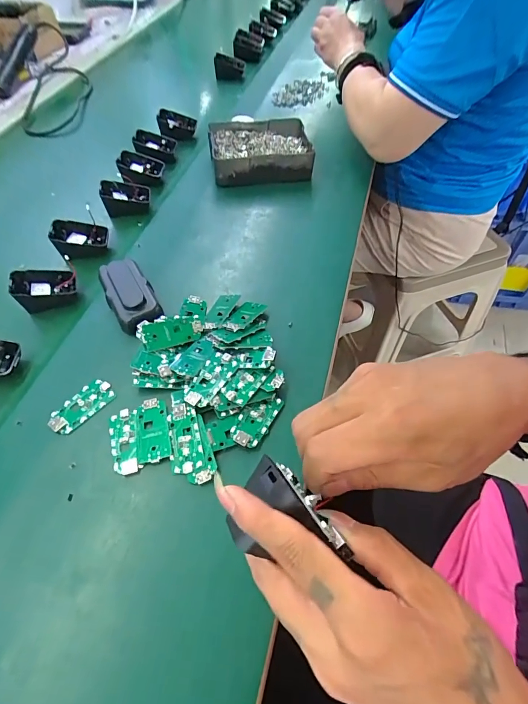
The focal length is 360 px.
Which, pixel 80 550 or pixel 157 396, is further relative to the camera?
pixel 157 396

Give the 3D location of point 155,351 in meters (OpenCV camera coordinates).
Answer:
(-0.116, 0.000, 0.394)

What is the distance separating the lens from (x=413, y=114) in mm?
543

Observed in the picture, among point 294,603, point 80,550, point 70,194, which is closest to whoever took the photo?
point 294,603

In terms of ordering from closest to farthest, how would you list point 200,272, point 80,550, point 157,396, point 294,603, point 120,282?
point 294,603, point 80,550, point 157,396, point 120,282, point 200,272

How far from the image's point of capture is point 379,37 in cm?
100.2

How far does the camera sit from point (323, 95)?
79.7 centimetres

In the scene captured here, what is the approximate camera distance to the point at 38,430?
1.164 ft

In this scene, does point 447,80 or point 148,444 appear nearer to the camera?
point 148,444

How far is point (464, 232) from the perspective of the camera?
0.711 metres

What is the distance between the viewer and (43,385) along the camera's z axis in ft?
1.278

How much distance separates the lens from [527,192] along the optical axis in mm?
1042

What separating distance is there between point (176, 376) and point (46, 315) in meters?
0.205

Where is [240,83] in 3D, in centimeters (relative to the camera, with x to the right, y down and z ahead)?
(-5.5, -63.4, 86.3)

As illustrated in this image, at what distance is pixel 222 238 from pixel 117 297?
0.563ft

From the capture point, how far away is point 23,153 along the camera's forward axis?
739 mm

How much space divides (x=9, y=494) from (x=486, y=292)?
1027 millimetres

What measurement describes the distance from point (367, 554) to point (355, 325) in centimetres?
96.0

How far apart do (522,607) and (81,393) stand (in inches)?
18.59

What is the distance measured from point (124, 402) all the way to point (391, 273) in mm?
642

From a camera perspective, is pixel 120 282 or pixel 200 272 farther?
pixel 200 272

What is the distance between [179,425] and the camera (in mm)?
353

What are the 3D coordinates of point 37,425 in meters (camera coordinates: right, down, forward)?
(-0.221, 0.072, 0.358)
